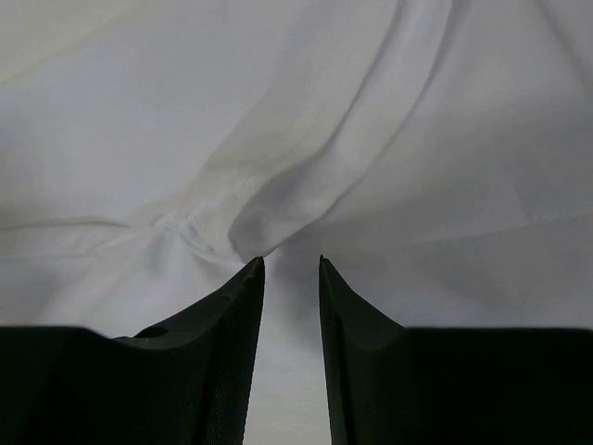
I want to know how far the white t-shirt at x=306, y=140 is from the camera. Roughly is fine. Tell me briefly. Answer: Looks like 164 mm.
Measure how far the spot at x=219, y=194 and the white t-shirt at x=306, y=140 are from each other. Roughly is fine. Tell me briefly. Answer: 56 mm
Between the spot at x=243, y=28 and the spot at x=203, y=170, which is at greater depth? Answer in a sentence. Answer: That's the spot at x=203, y=170.
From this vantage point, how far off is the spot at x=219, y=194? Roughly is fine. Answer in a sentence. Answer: It's 188 mm away.
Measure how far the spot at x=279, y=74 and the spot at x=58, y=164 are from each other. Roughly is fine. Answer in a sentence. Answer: They're about 161 mm apart.
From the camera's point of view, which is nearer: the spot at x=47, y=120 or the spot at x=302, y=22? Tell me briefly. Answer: The spot at x=302, y=22, by the look of it.
